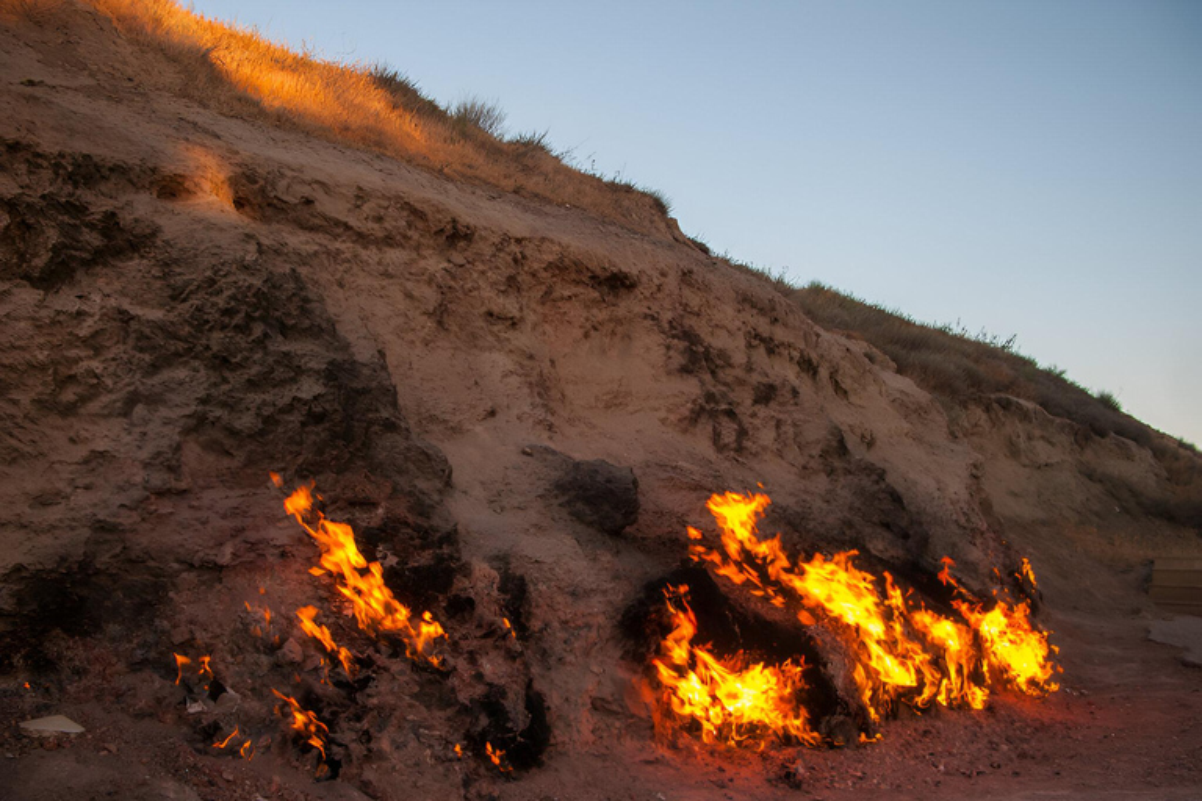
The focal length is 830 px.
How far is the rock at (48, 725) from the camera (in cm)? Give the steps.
Endpoints: (19, 728), (83, 726)
True size ≈ 27.4 cm
Size in the image = sqrt((83 - 19)^2 + (728 - 726)^2) = 64 px
Distance = focal length * true size / size in the image = 830 * 27.4 / 64 = 355.3 cm
